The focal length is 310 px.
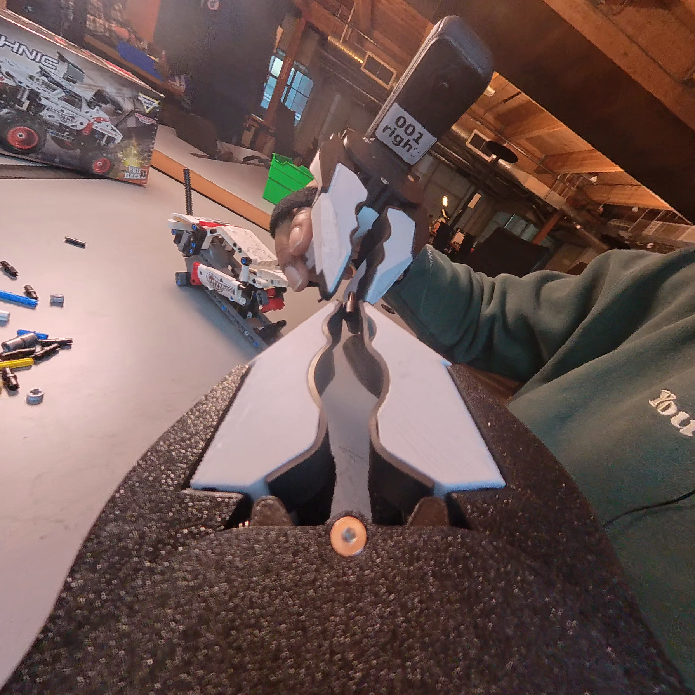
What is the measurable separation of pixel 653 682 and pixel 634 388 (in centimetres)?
29.1

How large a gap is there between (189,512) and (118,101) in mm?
606

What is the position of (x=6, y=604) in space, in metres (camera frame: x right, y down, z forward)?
(-0.132, 0.100, 0.129)

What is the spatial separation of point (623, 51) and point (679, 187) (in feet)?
5.466

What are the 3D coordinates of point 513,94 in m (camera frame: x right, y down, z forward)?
(2.614, -3.970, 4.711)

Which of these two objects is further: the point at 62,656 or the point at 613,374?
the point at 613,374

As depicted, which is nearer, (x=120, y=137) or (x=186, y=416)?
(x=186, y=416)

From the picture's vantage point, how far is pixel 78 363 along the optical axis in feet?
0.736

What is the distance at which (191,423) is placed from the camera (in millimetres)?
79

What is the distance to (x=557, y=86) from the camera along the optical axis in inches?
124.27

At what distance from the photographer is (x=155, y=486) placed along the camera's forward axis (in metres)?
0.065

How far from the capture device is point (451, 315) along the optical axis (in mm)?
395

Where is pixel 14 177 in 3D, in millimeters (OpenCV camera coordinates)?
(-386, -198, 372)

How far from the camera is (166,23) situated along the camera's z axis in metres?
1.631

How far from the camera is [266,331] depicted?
33.3 centimetres

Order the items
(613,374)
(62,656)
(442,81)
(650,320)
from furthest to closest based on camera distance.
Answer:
(650,320)
(613,374)
(442,81)
(62,656)

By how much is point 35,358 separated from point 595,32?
4.690 meters

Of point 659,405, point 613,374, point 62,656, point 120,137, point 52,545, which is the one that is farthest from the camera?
point 120,137

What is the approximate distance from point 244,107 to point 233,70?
0.286 meters

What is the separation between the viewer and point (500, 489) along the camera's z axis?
2.50 inches

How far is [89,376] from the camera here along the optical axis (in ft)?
0.723

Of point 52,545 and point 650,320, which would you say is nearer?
point 52,545

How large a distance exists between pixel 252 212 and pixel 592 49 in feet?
14.092
